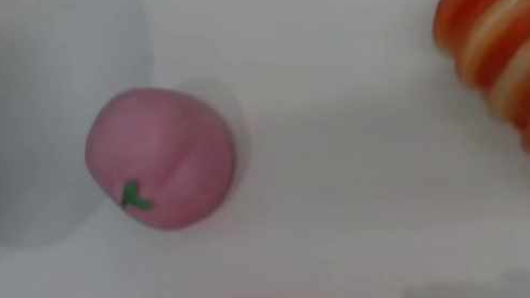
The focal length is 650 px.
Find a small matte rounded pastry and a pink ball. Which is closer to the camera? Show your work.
Small matte rounded pastry: pixel (493, 16), depth: about 20.5 cm
Pink ball: pixel (158, 146), depth: about 26.1 cm
Compare the depths: 20.5 < 26.1
Answer: small matte rounded pastry
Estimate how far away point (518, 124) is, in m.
0.205
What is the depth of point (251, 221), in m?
0.277
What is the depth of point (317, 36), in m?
0.285
